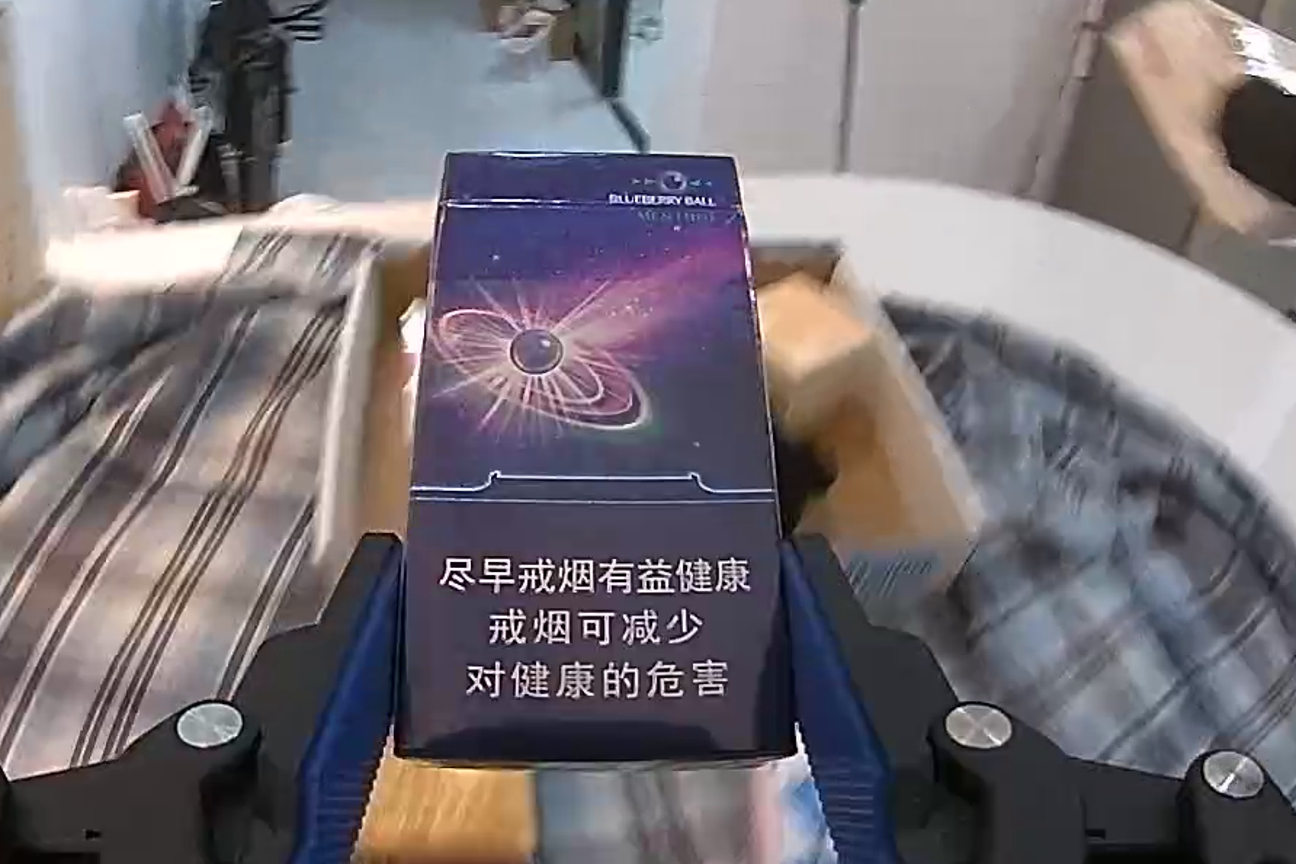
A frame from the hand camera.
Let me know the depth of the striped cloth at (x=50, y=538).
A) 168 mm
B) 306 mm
B
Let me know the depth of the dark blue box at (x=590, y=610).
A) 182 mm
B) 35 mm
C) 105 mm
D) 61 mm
C
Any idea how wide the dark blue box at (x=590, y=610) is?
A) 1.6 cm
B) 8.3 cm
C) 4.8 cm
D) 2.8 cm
C
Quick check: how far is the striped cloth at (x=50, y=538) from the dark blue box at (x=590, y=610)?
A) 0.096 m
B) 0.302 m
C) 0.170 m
B
